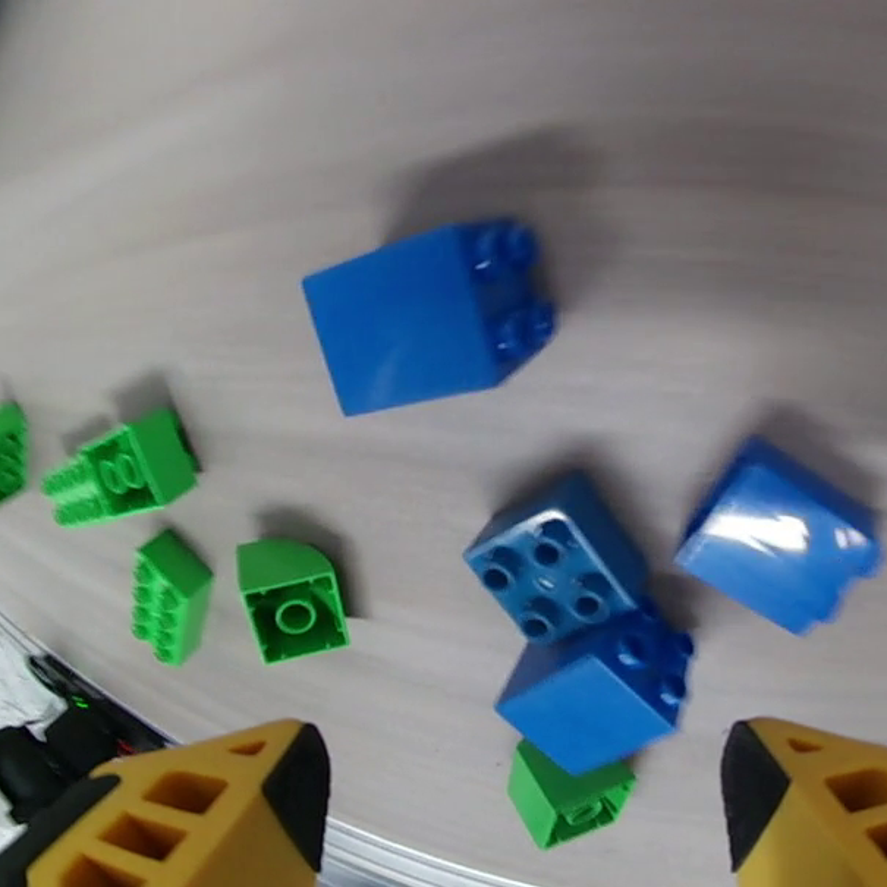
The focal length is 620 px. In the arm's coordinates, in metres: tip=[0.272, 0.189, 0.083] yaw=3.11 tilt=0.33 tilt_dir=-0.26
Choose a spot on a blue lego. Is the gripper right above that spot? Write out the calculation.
Blue lego: pixel (439, 314)
Going straight down, the gripper lands at: (622, 576)
Gap right in the picture ~ -0.034 m
Gap up in the picture ~ 0.060 m
Picture right, in the arm's axes = (cos(yaw), sin(yaw)) = (cos(3.11), sin(3.11)) = (-1.000, 0.032)
Picture up, in the arm's axes = (-sin(yaw), cos(yaw)) = (-0.032, -1.000)
Move = gap right * picture right + gap up * picture up = -0.034 * (-1.000, 0.032) + 0.060 * (-0.032, -1.000) = (0.032, -0.061) m
Target = tip + move = (0.272, 0.189) + (0.032, -0.061) = (0.304, 0.128) m
Distance to move = sqrt(0.032**2 + (-0.061)**2) = 0.069 m
Lined up (within 0.02 m)? 0.069 >= 0.02, so no
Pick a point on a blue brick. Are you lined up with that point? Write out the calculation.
Blue brick: pixel (557, 562)
Going straight down, the gripper lands at: (622, 576)
Gap right in the picture ~ -0.014 m
Gap up in the picture ~ 0.004 m
Picture right, in the arm's axes = (cos(yaw), sin(yaw)) = (cos(3.11), sin(3.11)) = (-1.000, 0.032)
Picture up, in the arm's axes = (-sin(yaw), cos(yaw)) = (-0.032, -1.000)
Move = gap right * picture right + gap up * picture up = -0.014 * (-1.000, 0.032) + 0.004 * (-0.032, -1.000) = (0.014, -0.004) m
Target = tip + move = (0.272, 0.189) + (0.014, -0.004) = (0.286, 0.185) m
Distance to move = sqrt(0.014**2 + (-0.004)**2) = 0.015 m
Lined up (within 0.02 m)? 0.015 < 0.02, so yes
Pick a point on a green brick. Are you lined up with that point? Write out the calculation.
Green brick: pixel (289, 582)
Going straight down, the gripper lands at: (622, 576)
Gap right in the picture ~ -0.099 m
Gap up in the picture ~ -0.024 m
Picture right, in the arm's axes = (cos(yaw), sin(yaw)) = (cos(3.11), sin(3.11)) = (-1.000, 0.032)
Picture up, in the arm's axes = (-sin(yaw), cos(yaw)) = (-0.032, -1.000)
Move = gap right * picture right + gap up * picture up = -0.099 * (-1.000, 0.032) + (-0.024) * (-0.032, -1.000) = (0.100, 0.021) m
Target = tip + move = (0.272, 0.189) + (0.100, 0.021) = (0.372, 0.210) m
Distance to move = sqrt(0.100**2 + 0.021**2) = 0.102 m
Lined up (within 0.02 m)? 0.102 >= 0.02, so no
